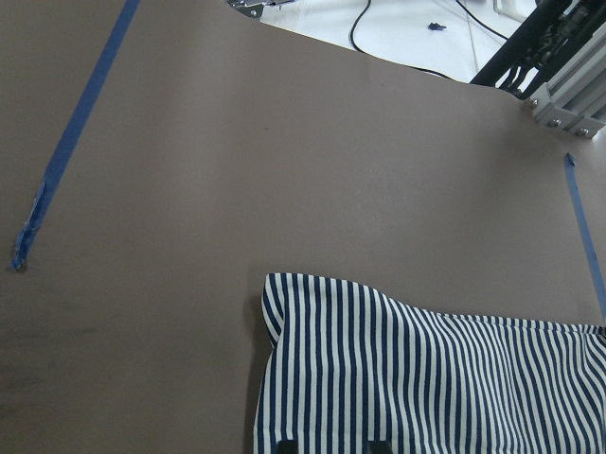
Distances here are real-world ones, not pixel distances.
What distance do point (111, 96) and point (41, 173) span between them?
0.241 ft

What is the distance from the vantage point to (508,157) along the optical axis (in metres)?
0.385

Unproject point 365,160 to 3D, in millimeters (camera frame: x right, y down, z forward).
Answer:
(48, -53, 338)

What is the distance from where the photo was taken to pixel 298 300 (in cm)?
26.3

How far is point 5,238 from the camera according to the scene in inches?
9.39

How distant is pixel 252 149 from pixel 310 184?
0.048m

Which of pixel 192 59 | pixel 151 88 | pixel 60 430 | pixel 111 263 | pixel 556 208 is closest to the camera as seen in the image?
pixel 60 430

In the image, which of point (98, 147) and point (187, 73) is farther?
point (187, 73)

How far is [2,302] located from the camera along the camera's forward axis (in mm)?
223

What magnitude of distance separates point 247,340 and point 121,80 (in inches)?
7.97

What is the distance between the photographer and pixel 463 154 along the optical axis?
0.371 m

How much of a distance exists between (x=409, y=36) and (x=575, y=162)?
0.311 metres

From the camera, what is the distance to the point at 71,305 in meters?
0.232

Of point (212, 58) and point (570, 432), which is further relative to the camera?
point (212, 58)

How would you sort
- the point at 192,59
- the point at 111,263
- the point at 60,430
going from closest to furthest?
1. the point at 60,430
2. the point at 111,263
3. the point at 192,59

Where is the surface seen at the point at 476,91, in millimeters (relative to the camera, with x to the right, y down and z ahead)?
(164, -131, 416)

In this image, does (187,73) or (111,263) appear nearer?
(111,263)

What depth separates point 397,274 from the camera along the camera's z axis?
298 mm

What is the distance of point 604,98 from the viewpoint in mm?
382

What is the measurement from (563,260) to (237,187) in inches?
10.23

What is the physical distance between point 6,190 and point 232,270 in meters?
0.136

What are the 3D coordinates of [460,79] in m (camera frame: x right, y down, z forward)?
(0.213, -0.204, 0.598)

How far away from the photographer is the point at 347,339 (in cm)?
26.2
